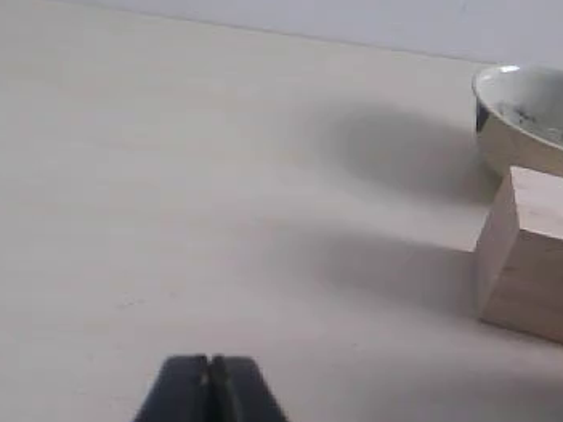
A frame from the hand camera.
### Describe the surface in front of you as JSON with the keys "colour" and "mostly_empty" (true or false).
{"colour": "pale beige", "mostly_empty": true}

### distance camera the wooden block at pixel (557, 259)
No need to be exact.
39 centimetres

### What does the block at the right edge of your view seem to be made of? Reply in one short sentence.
It seems to be made of light-coloured wood.

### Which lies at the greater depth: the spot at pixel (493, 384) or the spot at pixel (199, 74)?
the spot at pixel (199, 74)

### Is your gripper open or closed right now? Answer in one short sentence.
My gripper looks closed, with its two dark fingers together.

